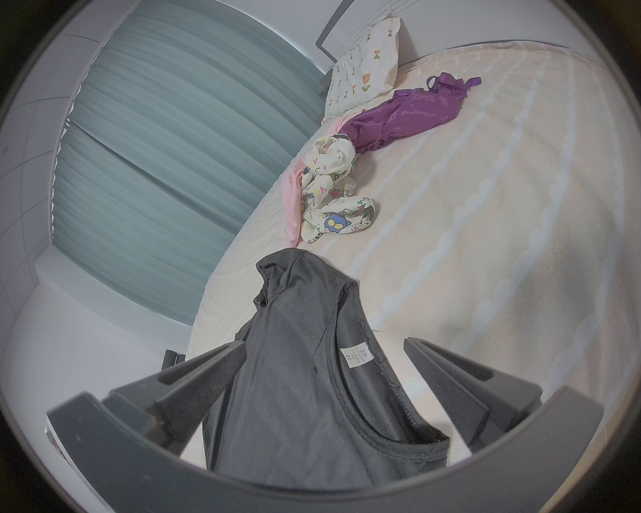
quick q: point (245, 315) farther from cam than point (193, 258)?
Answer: Nope.
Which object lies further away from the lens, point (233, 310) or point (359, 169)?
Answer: Point (233, 310).
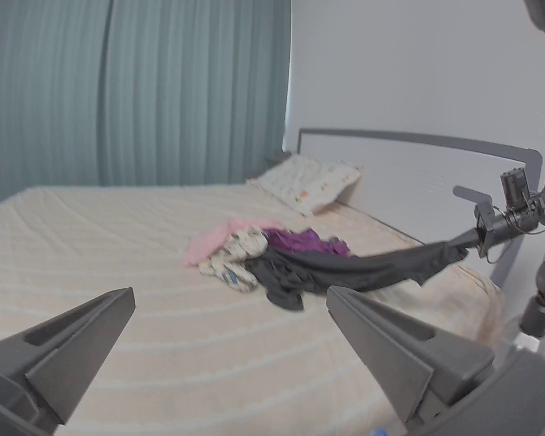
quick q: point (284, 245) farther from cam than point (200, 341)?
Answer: Yep.
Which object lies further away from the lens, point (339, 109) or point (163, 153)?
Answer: Point (163, 153).
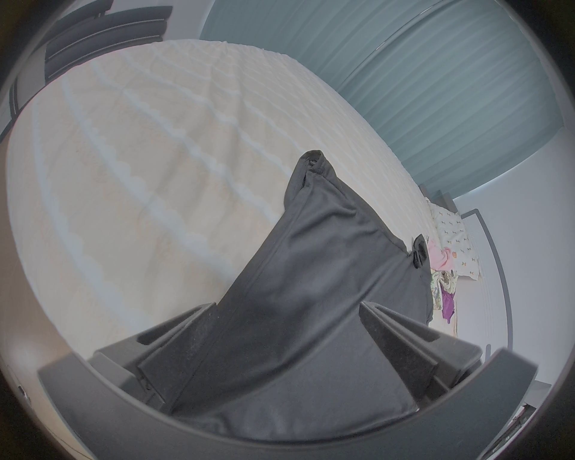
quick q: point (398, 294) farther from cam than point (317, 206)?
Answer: Yep.
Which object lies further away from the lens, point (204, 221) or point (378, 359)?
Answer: Point (378, 359).
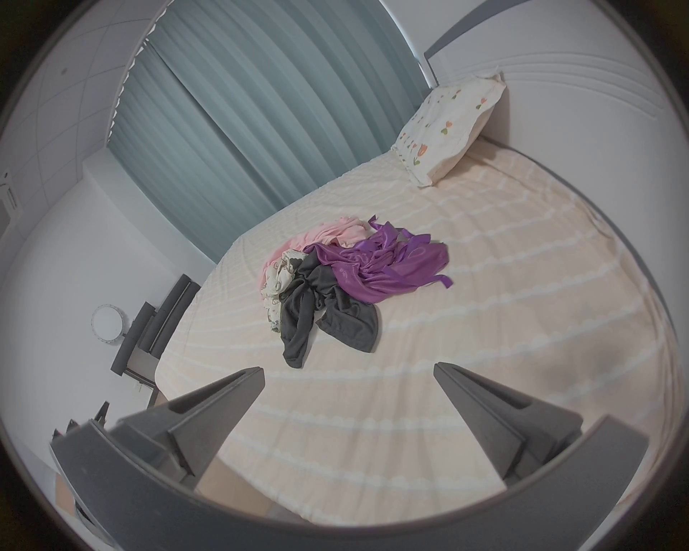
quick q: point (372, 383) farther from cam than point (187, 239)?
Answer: Nope.
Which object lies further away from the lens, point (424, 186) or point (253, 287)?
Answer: Point (253, 287).
